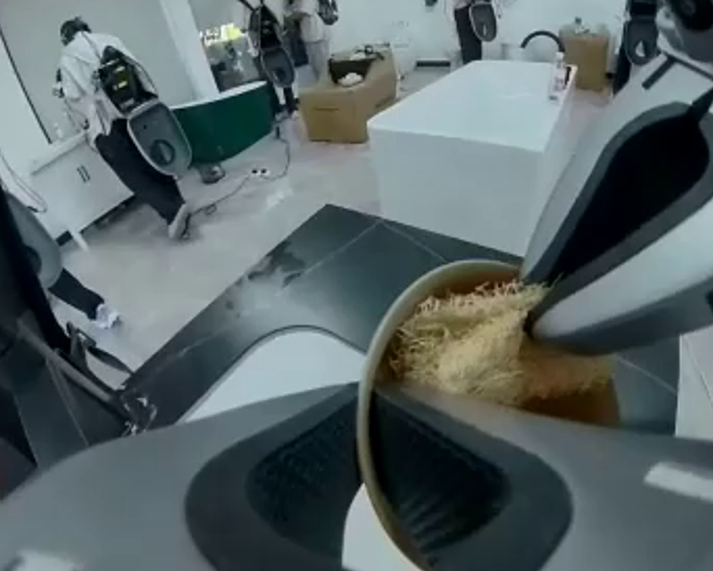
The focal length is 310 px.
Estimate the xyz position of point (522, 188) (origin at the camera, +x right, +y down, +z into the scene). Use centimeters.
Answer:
(57.3, -32.1, 96.7)

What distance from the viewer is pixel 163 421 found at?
11.26 inches

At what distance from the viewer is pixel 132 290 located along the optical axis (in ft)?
5.480

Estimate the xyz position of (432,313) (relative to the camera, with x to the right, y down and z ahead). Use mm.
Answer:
(31, 12, 130)

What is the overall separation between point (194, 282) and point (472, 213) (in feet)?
4.700

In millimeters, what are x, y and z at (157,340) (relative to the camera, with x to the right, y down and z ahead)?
(-942, 288, 1386)

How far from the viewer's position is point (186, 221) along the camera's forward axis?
1977 millimetres

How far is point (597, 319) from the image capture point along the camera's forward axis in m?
0.077

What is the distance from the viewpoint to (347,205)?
6.075ft

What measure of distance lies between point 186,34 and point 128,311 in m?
2.854

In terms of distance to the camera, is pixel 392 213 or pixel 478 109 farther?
pixel 392 213

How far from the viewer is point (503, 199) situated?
1045 millimetres

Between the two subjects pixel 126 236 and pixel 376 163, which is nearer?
pixel 376 163

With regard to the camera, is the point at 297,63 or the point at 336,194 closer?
the point at 336,194

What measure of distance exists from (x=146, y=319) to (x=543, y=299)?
1.813 metres

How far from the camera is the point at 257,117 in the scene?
279.3 cm

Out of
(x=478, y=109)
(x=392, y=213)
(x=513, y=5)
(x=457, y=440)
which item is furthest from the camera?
(x=513, y=5)

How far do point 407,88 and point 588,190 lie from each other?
151.19 inches

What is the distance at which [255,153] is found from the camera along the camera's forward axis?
2.705 metres

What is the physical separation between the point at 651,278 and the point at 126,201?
3.310 meters

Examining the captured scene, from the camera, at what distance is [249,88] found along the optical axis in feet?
8.568

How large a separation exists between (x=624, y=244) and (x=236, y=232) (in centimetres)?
199.9

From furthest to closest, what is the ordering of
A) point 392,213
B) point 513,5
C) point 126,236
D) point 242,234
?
point 513,5
point 126,236
point 242,234
point 392,213
